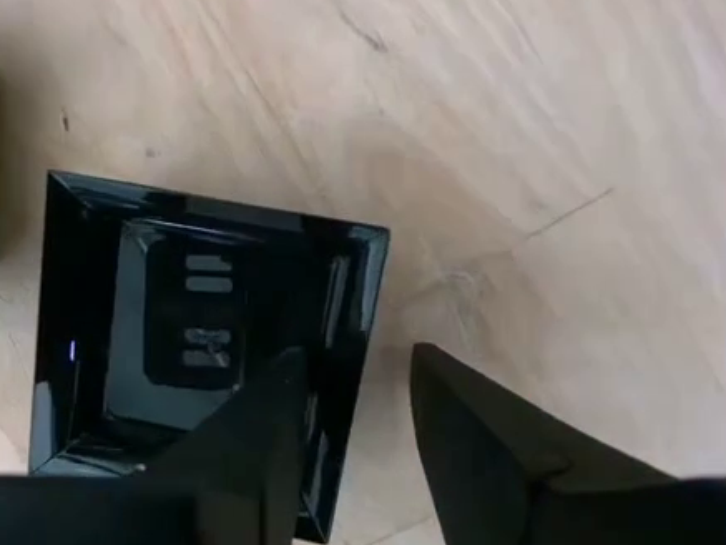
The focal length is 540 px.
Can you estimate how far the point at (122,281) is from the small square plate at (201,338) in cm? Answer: 2.0 cm
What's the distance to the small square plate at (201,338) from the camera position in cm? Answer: 10.6 cm
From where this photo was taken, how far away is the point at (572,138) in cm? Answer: 10.5 cm
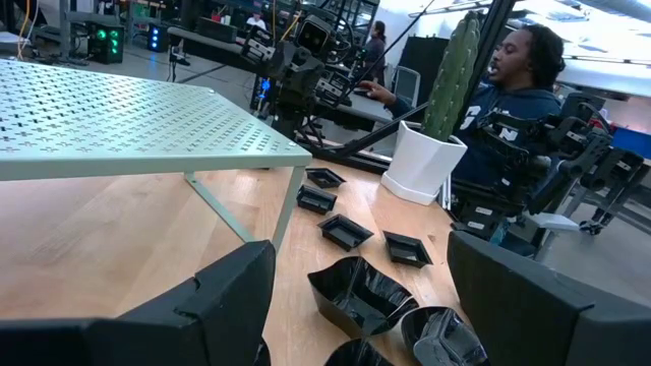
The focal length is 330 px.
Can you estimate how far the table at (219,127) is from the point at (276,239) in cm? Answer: 13.0 cm
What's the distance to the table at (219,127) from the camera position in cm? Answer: 31.7 cm
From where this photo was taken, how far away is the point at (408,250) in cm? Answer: 47.6 cm
